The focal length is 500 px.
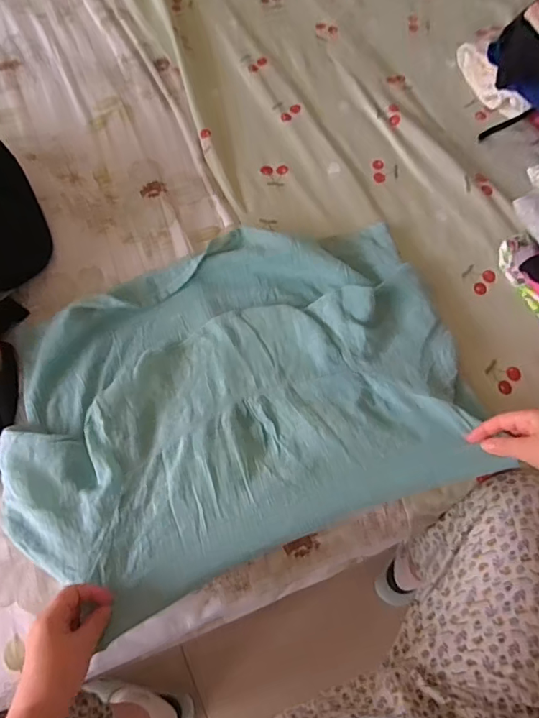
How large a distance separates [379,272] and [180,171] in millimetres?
361

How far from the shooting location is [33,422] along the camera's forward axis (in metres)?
0.603

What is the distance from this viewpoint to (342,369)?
634 mm

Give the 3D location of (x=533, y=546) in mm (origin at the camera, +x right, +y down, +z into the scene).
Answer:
(292, 210, 549)

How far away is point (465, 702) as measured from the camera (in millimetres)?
446

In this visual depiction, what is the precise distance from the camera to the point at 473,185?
82.9 centimetres

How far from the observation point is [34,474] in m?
0.541

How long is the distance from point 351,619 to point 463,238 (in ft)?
2.445

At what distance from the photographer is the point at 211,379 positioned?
0.633 m

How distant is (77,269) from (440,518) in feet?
2.058

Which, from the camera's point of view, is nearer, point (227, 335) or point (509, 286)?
point (227, 335)

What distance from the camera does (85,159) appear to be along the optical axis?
85.3 cm

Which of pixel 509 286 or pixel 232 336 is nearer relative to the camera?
pixel 232 336

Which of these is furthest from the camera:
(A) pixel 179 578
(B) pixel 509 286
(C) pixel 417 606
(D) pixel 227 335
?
(B) pixel 509 286

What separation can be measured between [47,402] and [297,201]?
481mm

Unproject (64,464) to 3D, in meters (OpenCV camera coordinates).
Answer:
(-0.240, 0.124, 0.554)

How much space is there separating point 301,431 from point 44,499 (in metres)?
0.306

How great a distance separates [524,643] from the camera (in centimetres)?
48.6

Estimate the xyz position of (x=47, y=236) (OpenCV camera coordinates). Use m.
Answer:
(-0.335, -0.179, 0.757)

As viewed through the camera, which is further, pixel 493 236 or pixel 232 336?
pixel 493 236

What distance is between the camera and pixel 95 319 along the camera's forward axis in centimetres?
66.3

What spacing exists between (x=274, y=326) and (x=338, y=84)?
525 millimetres

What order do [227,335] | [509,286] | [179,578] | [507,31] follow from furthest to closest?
[507,31] > [509,286] > [227,335] > [179,578]
